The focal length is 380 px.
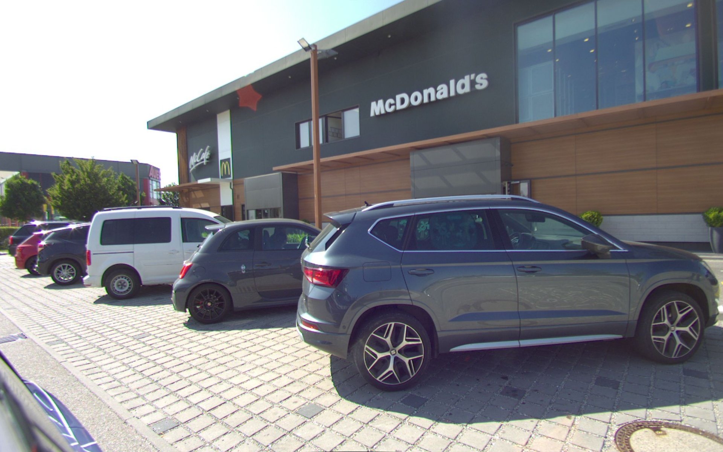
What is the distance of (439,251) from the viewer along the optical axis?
3191 mm

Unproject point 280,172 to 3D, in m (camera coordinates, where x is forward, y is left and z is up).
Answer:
(22.10, 4.45, 2.97)

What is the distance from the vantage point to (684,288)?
3632 millimetres

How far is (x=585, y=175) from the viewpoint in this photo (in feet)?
39.9

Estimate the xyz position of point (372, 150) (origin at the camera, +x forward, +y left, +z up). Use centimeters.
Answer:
(1568, -68, 299)

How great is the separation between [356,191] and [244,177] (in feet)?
31.3

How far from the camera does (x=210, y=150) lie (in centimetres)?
2703

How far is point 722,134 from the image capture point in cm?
1014

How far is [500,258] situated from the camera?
324cm

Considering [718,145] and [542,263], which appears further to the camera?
[718,145]

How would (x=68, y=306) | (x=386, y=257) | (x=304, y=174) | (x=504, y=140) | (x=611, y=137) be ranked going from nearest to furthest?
(x=386, y=257) < (x=68, y=306) < (x=611, y=137) < (x=504, y=140) < (x=304, y=174)

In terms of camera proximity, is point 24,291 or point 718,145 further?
point 718,145

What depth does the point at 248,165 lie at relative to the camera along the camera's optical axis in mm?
24205

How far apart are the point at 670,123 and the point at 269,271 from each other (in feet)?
39.6

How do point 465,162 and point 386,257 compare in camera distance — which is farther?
point 465,162

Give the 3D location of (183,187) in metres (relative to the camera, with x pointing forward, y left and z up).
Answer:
(27.33, 12.50, 2.61)

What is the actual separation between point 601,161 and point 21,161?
71.4 meters

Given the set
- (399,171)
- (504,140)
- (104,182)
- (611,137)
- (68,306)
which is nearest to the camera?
(68,306)

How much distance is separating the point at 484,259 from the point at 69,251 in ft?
35.5

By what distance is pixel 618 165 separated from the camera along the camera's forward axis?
1164 centimetres

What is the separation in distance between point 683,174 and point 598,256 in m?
10.4

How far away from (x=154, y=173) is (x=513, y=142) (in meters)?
73.0

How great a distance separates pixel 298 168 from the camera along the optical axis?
1936 centimetres
